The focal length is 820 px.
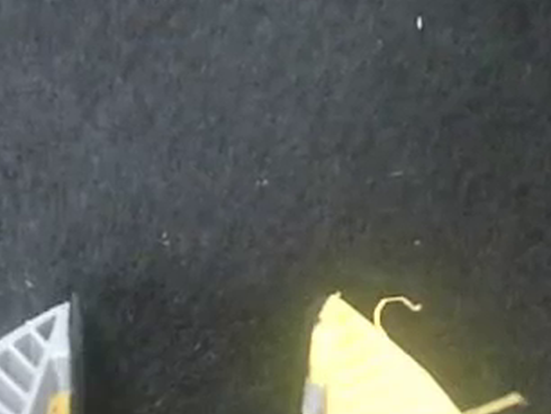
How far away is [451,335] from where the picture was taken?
0.451 ft

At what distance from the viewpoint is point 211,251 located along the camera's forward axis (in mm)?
128

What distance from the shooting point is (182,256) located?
0.13 metres

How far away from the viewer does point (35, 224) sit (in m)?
0.12

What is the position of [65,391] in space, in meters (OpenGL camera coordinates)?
(-0.028, -0.025, -0.108)

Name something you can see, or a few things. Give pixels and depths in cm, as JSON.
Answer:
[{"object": "table", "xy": [152, 9], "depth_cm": 12.4}]

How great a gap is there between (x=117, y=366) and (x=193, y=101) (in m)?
0.04

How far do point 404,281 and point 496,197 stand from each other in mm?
20

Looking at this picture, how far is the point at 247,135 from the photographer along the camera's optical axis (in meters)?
0.13

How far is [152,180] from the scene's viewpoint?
0.13m

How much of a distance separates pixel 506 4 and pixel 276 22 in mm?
37

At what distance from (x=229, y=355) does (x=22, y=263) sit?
0.117 ft

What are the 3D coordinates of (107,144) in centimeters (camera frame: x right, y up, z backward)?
(-2.6, 1.0, -12.4)

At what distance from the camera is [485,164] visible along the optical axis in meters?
0.14

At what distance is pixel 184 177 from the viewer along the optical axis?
0.13 m
